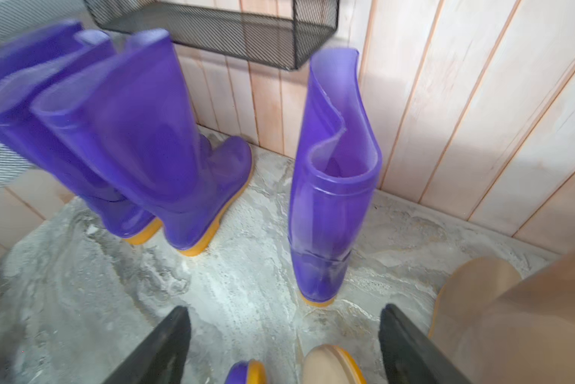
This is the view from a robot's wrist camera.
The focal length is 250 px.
### If the beige boot at (332, 380) were pushed straight away from the purple boot at (117, 111), which way would it move from the camera's view, right or left? Format: JSON
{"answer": "right"}

### For a person standing opposite the camera and facing it, which side of the purple boot at (117, 111) is the beige boot at (332, 380) on from their point of view, left or right? Format: JSON
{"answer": "left"}

